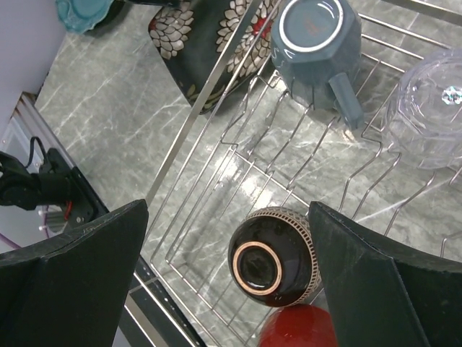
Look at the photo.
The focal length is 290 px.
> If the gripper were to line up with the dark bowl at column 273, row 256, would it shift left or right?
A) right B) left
A
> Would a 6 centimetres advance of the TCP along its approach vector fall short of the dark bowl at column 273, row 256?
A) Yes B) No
B
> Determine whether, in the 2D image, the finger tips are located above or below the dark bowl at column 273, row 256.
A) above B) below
A
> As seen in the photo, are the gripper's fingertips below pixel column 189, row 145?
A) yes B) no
A
